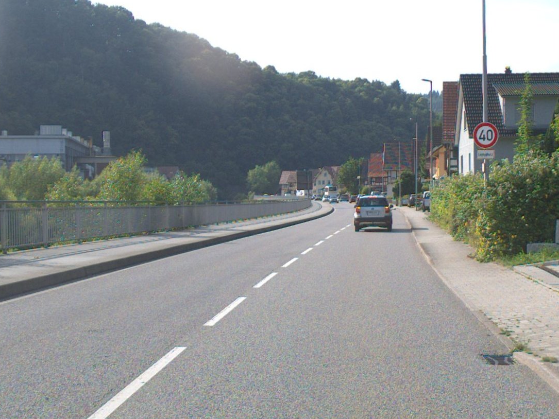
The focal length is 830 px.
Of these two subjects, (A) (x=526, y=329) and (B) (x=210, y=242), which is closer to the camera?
(A) (x=526, y=329)

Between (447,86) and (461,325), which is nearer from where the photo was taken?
(461,325)

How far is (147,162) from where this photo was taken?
107ft

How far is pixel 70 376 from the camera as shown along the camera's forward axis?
290 inches

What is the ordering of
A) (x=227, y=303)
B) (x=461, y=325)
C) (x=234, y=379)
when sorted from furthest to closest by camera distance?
(x=227, y=303)
(x=461, y=325)
(x=234, y=379)

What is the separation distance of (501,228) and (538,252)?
1.34 m

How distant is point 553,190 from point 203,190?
22381 millimetres

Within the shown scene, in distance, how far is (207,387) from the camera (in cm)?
686

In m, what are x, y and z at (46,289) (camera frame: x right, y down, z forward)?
(-3.98, 1.30, 14.72)

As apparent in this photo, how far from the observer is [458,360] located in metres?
7.90

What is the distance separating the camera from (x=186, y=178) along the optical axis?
127 feet

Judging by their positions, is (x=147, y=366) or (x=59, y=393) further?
(x=147, y=366)

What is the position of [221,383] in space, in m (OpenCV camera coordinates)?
(-0.48, 1.39, 7.08)

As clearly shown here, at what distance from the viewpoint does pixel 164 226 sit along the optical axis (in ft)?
112

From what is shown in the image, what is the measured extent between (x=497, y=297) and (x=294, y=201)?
67.3m

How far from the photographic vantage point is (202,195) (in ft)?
126

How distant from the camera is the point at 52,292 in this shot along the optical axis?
1429cm

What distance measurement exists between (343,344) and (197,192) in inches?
1177

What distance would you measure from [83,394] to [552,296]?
7883 mm

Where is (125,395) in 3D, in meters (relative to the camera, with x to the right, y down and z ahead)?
(-1.19, 1.38, 6.64)

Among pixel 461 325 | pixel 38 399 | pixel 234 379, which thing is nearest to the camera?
pixel 38 399

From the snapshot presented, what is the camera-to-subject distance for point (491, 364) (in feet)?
25.5

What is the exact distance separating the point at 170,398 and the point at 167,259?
15.4 metres
